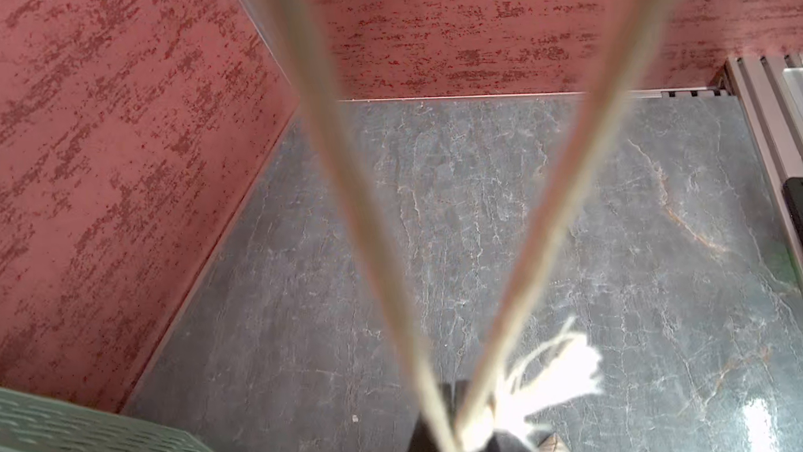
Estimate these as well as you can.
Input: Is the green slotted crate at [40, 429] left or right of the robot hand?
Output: Left, judging by the image.
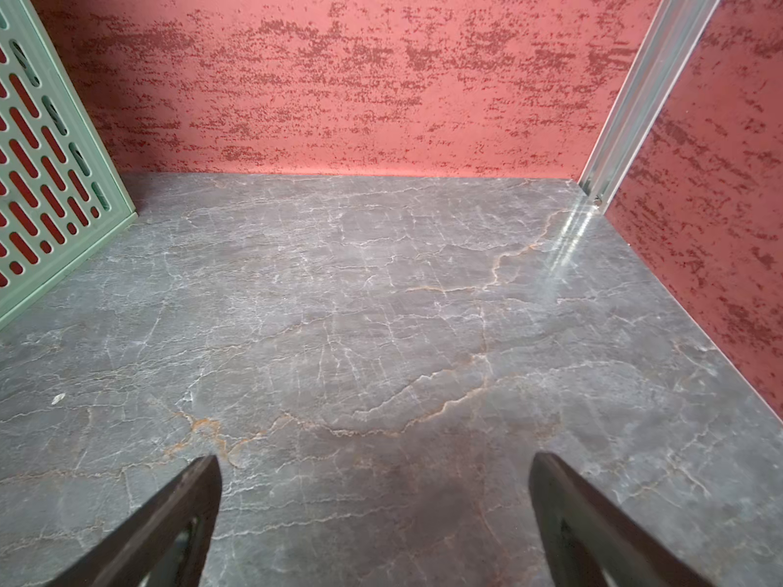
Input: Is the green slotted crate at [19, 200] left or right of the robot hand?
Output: Left, judging by the image.
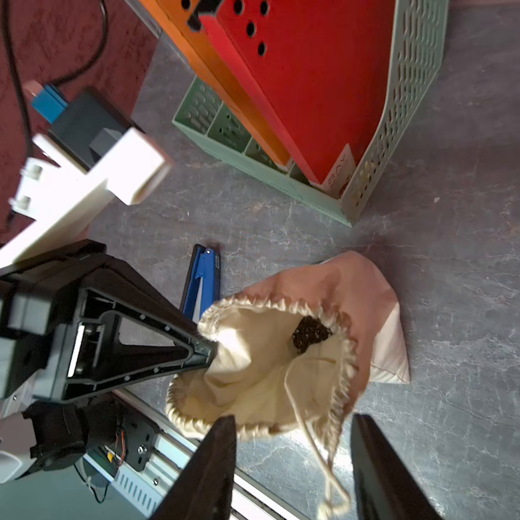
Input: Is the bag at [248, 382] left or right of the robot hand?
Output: Left, judging by the image.
